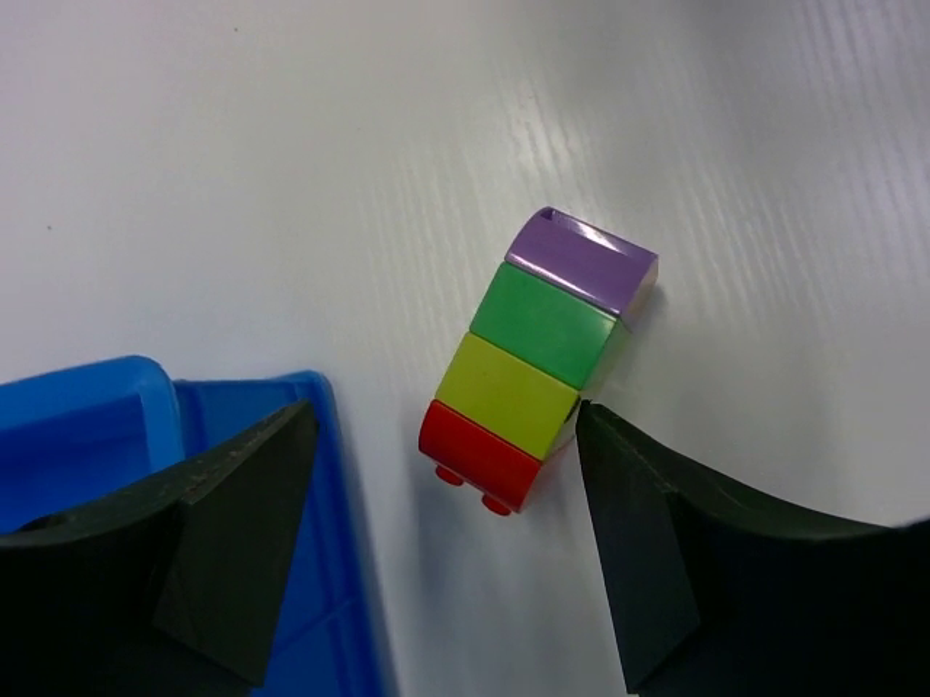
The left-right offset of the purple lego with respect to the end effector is 3 cm right.
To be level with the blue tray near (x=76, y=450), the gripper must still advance 5 cm.
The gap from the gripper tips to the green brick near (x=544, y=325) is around 4 cm.
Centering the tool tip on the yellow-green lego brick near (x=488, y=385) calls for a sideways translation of 1 cm right.
